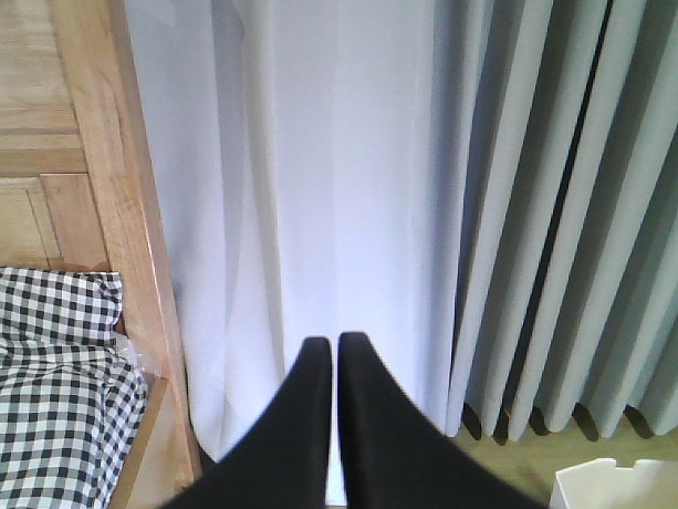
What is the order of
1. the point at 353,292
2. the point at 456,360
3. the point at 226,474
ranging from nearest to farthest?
the point at 226,474
the point at 353,292
the point at 456,360

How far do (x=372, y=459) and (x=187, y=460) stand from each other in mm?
996

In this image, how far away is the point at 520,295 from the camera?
3.499 feet

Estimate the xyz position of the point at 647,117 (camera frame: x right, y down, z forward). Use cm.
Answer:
(50.1, -22.3, 89.5)

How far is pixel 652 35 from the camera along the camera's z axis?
859mm

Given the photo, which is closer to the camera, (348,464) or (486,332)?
(348,464)

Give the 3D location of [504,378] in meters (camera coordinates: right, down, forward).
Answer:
(0.352, 0.264, 1.181)

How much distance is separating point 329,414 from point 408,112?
0.737m

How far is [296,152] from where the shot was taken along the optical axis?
77.7 centimetres

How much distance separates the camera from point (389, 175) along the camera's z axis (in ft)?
2.703

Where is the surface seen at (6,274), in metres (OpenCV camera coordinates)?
(-0.455, 0.028, 0.750)

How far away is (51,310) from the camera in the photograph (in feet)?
2.457

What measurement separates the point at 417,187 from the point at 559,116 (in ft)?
0.882

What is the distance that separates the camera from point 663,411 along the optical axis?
1.244 meters

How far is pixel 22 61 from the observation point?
63.6 centimetres

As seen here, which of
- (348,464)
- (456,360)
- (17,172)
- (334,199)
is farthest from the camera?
(456,360)

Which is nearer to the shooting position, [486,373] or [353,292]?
[353,292]

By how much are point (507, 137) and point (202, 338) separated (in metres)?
0.603

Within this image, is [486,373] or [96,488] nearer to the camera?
[96,488]

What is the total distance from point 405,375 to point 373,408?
35.90 inches

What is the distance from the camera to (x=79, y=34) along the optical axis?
24.28 inches

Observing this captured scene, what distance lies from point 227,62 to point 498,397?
883 millimetres

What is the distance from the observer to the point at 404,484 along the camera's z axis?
6.7 centimetres
